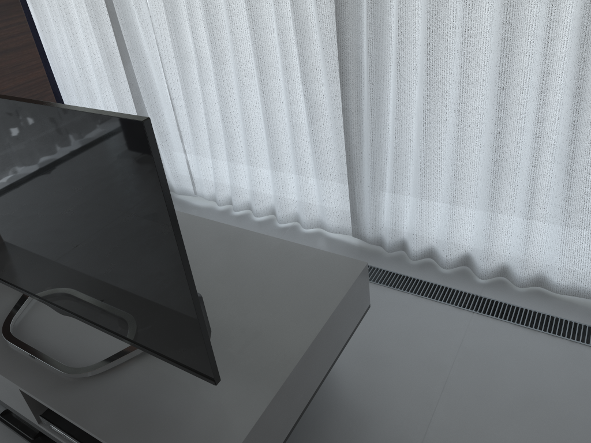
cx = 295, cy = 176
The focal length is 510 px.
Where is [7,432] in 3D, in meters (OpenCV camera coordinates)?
(-1.06, 0.95, 1.88)

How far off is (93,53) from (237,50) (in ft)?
3.61

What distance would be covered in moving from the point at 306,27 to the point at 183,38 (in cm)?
74

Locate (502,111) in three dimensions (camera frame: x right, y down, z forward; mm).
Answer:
(761, -237, 1875)

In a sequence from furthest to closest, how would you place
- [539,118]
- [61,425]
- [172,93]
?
1. [172,93]
2. [539,118]
3. [61,425]

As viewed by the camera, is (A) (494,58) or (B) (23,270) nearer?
(B) (23,270)

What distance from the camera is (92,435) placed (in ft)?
4.18

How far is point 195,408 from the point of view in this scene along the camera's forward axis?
1.29 meters

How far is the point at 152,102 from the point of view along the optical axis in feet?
9.71

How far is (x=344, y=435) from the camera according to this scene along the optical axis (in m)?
1.72

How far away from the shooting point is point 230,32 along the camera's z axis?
2417mm

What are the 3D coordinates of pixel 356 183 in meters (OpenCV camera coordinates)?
(0.30, 0.03, 2.45)

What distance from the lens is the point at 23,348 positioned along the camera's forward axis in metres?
1.53

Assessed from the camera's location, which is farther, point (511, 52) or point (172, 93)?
point (172, 93)

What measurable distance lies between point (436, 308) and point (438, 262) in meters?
0.28

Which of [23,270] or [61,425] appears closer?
[61,425]

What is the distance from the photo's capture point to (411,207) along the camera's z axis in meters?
2.35

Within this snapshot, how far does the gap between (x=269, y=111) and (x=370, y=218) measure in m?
0.72

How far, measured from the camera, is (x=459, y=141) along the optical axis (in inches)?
80.3

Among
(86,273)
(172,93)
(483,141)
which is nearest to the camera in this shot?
(86,273)

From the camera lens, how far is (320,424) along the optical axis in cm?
177

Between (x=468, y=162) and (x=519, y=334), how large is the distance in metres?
0.71

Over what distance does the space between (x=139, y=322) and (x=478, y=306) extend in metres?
1.51
